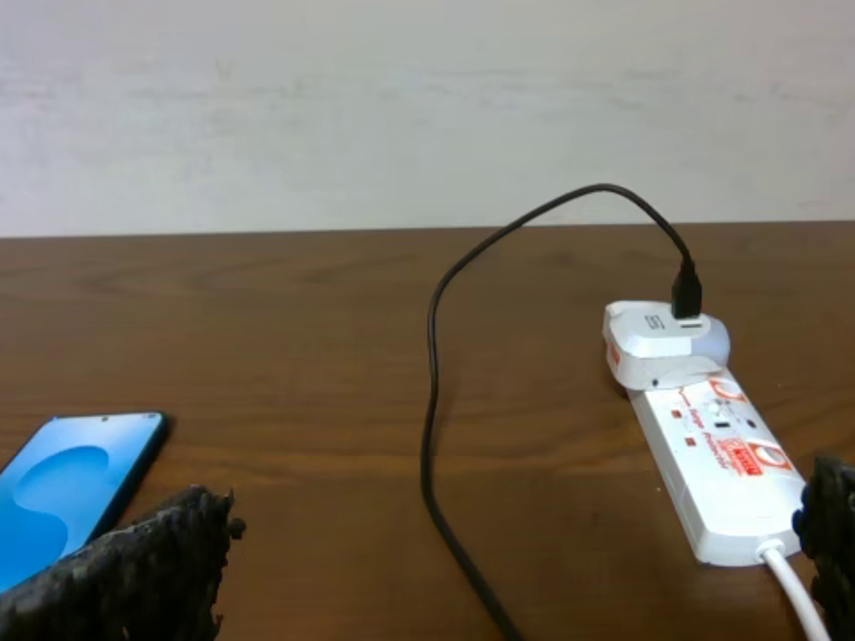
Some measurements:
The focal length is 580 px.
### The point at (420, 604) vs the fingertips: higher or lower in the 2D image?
lower

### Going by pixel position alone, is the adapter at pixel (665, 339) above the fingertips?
yes

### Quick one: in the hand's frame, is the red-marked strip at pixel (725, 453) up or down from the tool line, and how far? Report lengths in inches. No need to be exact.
5 in down

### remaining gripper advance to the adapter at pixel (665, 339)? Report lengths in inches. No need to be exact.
9 in

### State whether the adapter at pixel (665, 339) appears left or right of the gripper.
right

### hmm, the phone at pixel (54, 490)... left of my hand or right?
left

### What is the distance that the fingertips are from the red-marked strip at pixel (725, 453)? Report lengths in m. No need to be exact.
0.24 m

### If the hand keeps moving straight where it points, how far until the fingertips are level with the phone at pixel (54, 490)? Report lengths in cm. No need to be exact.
16 cm

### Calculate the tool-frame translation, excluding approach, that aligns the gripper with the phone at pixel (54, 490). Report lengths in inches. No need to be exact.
9 in left, 5 in down

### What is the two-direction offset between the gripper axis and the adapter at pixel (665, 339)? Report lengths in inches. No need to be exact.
4 in right, 3 in down

